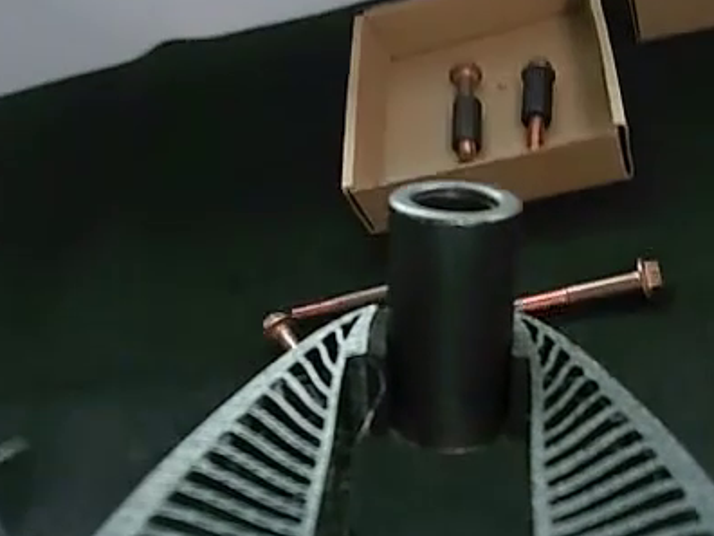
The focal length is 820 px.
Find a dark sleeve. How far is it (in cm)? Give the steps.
Location: (453, 313)
Edges: (439, 449), (457, 181)
Size in the image = √((457 - 439)² + (449 - 181)²) = 269 px
Physical size ≈ 4.2 cm
Depth = focal length × physical size / size in the image = 820 × 4.2 / 269 = 12.8 cm
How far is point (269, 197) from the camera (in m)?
0.512
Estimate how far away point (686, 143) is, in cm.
44.4
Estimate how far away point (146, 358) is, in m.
0.458
